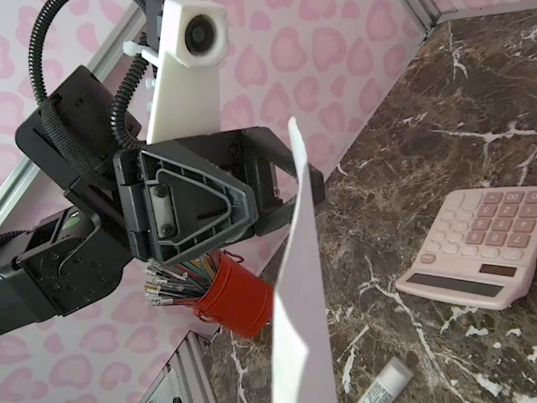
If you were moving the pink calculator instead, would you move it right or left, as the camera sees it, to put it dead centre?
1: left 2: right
1
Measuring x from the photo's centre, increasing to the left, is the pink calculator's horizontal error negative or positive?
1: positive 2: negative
2
